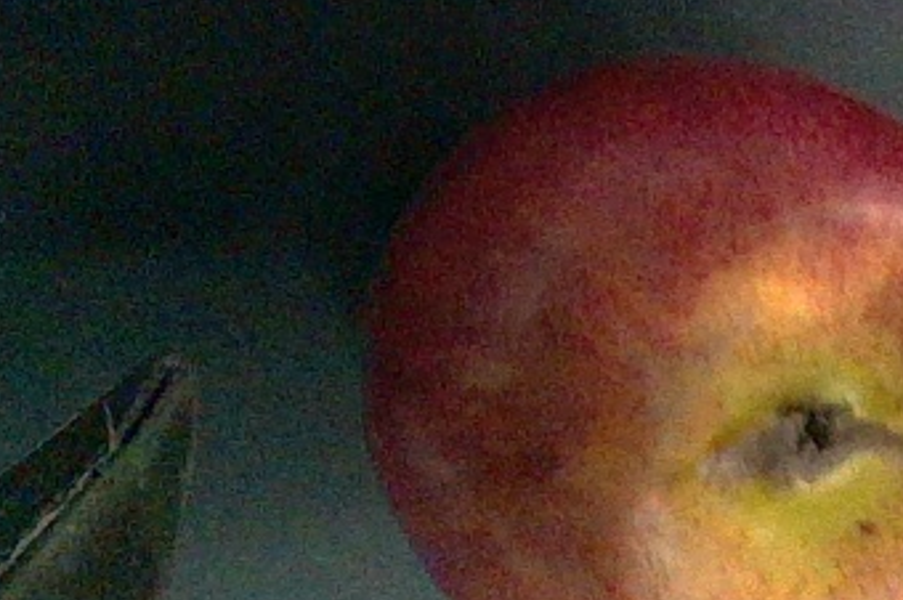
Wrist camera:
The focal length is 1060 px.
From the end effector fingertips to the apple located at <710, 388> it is 12 millimetres.
